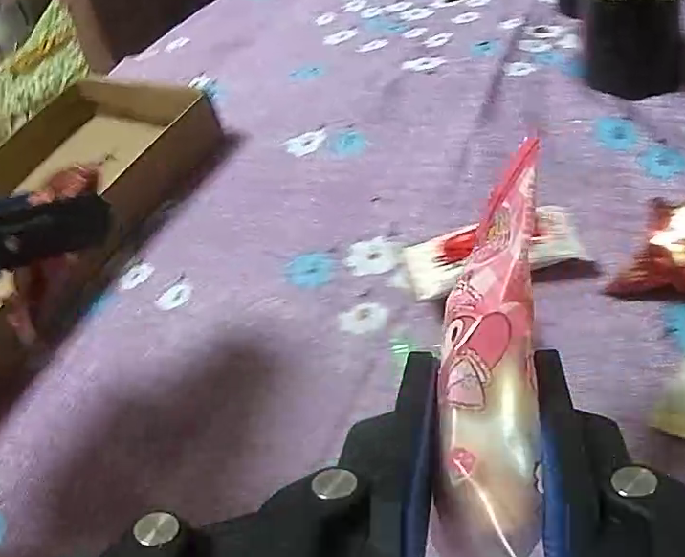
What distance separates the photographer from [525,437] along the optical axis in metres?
0.09

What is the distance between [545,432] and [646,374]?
0.387 ft

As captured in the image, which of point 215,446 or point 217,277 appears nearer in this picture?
point 215,446

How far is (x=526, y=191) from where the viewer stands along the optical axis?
0.376ft

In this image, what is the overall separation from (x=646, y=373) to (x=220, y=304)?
0.19 m

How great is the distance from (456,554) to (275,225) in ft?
0.76

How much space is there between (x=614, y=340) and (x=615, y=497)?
13.9cm

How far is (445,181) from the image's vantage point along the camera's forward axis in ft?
0.92

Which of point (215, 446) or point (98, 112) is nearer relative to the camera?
point (215, 446)

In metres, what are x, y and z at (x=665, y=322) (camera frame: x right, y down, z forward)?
(0.115, 0.018, 0.189)

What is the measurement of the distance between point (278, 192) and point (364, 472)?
249 mm

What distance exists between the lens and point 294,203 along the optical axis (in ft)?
1.02

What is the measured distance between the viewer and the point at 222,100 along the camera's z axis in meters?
0.42

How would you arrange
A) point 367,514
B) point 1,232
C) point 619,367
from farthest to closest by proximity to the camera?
1. point 619,367
2. point 1,232
3. point 367,514

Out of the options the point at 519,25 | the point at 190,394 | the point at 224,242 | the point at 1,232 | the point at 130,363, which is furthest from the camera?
the point at 519,25

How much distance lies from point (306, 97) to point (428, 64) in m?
0.08

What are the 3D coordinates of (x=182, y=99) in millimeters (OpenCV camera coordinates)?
(-113, -117, 378)

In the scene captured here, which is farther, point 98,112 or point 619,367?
point 98,112

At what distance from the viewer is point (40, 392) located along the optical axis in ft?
0.91

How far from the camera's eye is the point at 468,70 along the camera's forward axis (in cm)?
33.7

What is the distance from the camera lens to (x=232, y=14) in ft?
1.83

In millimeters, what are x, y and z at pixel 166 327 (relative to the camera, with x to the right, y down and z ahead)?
(-86, 25, 278)

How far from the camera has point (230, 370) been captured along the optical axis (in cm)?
24.8
